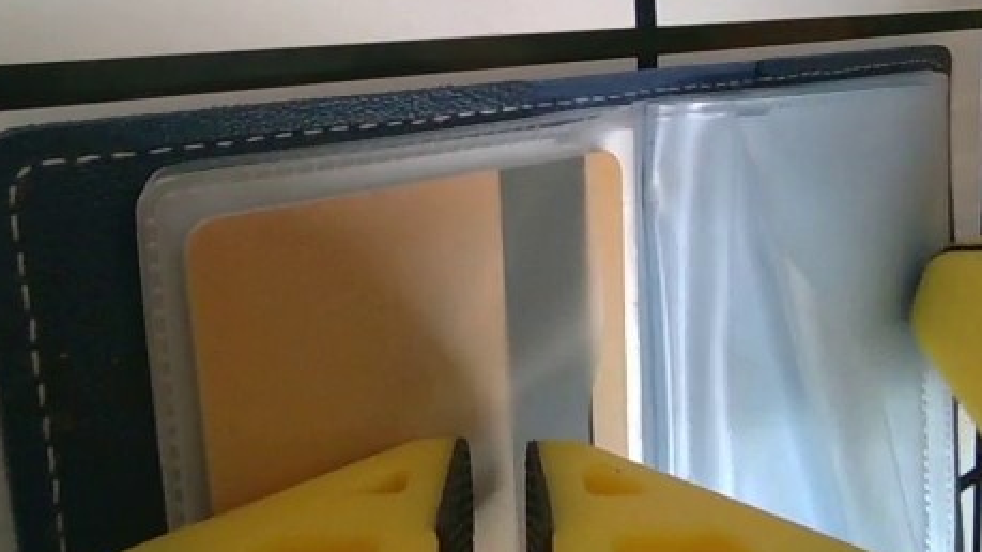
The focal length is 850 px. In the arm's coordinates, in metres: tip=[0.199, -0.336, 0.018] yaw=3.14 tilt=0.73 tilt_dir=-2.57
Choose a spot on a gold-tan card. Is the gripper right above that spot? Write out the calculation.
Gold-tan card: at (341, 336)
Where the gripper would land: (459, 455)
Gap right in the picture: about -0.015 m
Gap up in the picture: about 0.017 m
Picture right, in the arm's axes = (cos(yaw), sin(yaw)) = (cos(3.14), sin(3.14)) = (-1.000, 0.002)
Picture up, in the arm's axes = (-sin(yaw), cos(yaw)) = (-0.002, -1.000)
Move = gap right * picture right + gap up * picture up = -0.015 * (-1.000, 0.002) + 0.017 * (-0.002, -1.000) = (0.015, -0.017) m
Goal = tip + move = (0.199, -0.336) + (0.015, -0.017) = (0.214, -0.353) m
Length of the move = sqrt(0.015^2 + (-0.017)^2) = 0.023 m
Lined up (within 0.02 m)? 0.023 >= 0.02, so no
